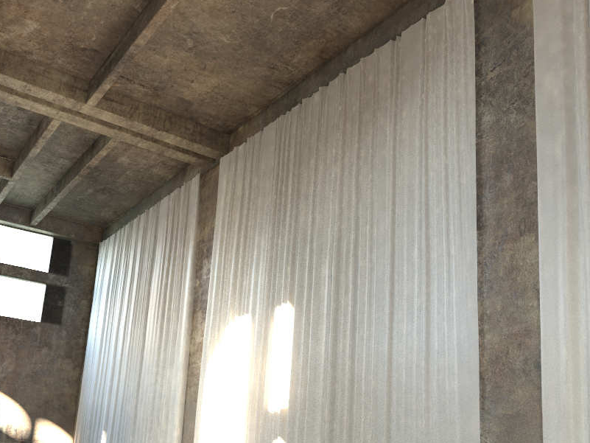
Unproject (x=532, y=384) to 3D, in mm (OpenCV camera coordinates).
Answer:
(2869, 1961, 7757)

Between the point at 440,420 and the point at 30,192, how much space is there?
16439 mm

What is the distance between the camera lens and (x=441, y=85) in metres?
10.3

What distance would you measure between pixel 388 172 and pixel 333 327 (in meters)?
2.71

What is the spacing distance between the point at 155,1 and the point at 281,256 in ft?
16.8

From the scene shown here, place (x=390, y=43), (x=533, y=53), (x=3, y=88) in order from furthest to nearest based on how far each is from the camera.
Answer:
(x=3, y=88)
(x=390, y=43)
(x=533, y=53)

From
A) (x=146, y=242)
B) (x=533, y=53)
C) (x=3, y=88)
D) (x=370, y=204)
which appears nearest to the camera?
(x=533, y=53)

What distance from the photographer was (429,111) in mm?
10415

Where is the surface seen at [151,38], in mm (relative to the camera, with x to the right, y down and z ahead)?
(-2825, -3548, 13121)

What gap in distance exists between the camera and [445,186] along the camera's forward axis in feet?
31.6

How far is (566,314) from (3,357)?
1857cm

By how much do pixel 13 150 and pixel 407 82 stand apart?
11860mm

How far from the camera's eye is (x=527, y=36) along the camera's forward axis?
941 centimetres

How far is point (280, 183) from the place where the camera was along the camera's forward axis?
44.4 ft

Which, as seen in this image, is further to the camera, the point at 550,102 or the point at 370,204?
the point at 370,204

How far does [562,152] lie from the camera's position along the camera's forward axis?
8174 mm

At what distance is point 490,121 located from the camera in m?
9.52

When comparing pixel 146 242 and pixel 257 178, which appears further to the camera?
pixel 146 242

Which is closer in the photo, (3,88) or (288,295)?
(288,295)

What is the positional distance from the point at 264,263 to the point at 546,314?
666 centimetres

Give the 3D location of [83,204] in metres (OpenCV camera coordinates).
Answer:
(-7.02, -0.56, 21.44)

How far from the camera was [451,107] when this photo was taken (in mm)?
10015

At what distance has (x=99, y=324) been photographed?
20981 mm
